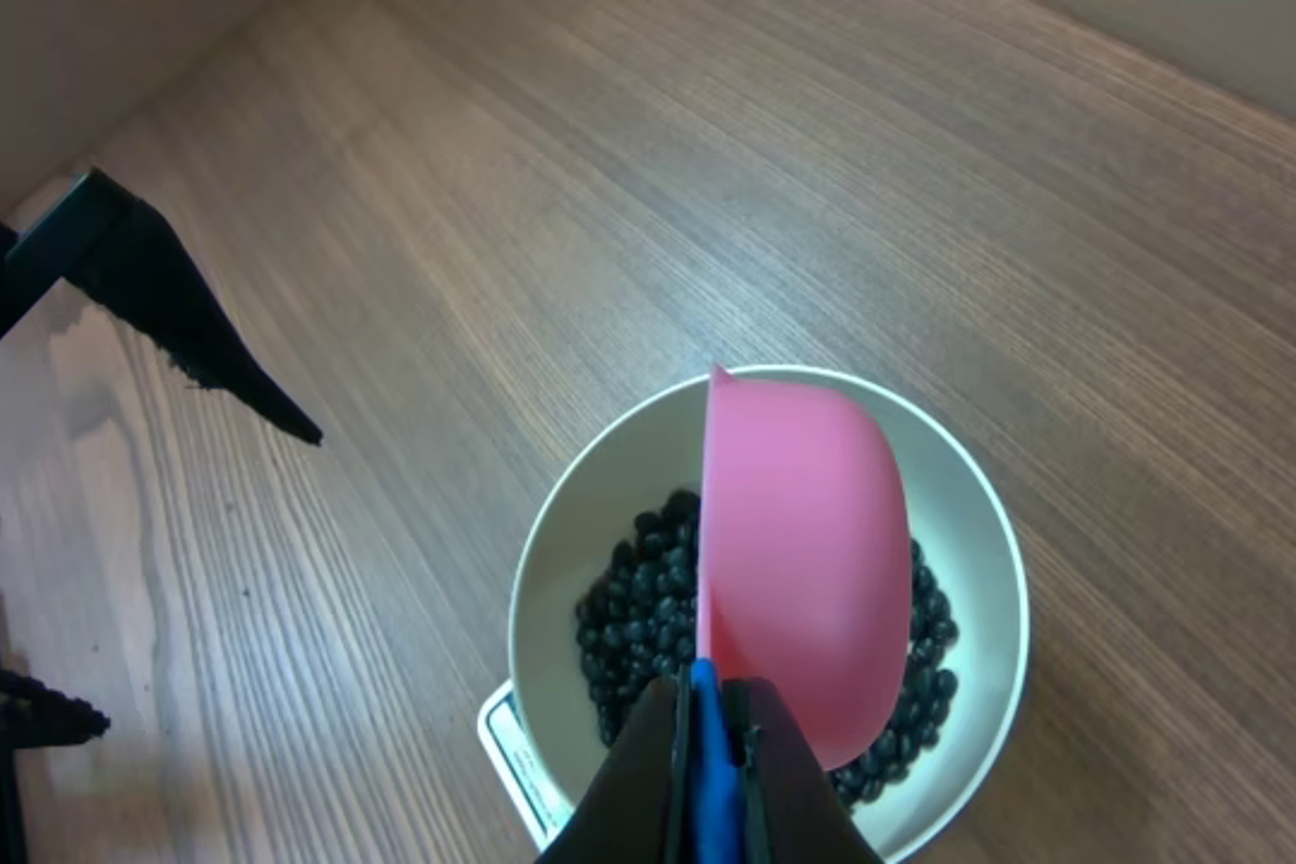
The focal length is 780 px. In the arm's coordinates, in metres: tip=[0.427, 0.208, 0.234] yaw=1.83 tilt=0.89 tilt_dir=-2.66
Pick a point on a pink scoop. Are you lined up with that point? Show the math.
Pink scoop: at (805, 519)
Spot straight below the gripper: (862, 767)
Gap right in the picture ≈ 0.009 m (measured in the arm's xy plane; from this camera angle, the point appears left of the landing spot)
Gap up in the picture ≈ 0.032 m
Picture right, in the arm's axes = (cos(yaw), sin(yaw)) = (cos(1.83), sin(1.83)) = (-0.256, 0.967)
Picture up, in the arm's axes = (-sin(yaw), cos(yaw)) = (-0.967, -0.256)
Move = gap right * picture right + gap up * picture up = 0.009 * (-0.256, 0.967) + 0.032 * (-0.967, -0.256) = (-0.033, 0.001) m
Goal = tip + move = (0.427, 0.208) + (-0.033, 0.001) = (0.394, 0.209) m
Distance to move = sqrt((-0.033)^2 + 0.001^2) = 0.033 m
Lined up (within 0.02 m)? 0.033 >= 0.02, so no
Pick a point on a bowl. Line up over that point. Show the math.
Bowl: at (639, 459)
Spot straight below the gripper: (862, 767)
Gap right in the picture ≈ -0.076 m
Gap up in the picture ≈ 0.109 m
Picture right, in the arm's axes = (cos(yaw), sin(yaw)) = (cos(1.83), sin(1.83)) = (-0.256, 0.967)
Picture up, in the arm's axes = (-sin(yaw), cos(yaw)) = (-0.967, -0.256)
Move = gap right * picture right + gap up * picture up = -0.076 * (-0.256, 0.967) + 0.109 * (-0.967, -0.256) = (-0.086, -0.101) m
Goal = tip + move = (0.427, 0.208) + (-0.086, -0.101) = (0.341, 0.107) m
Distance to move = sqrt((-0.086)^2 + (-0.101)^2) = 0.133 m
Lined up already (within 0.02 m)? 0.133 >= 0.02, so no
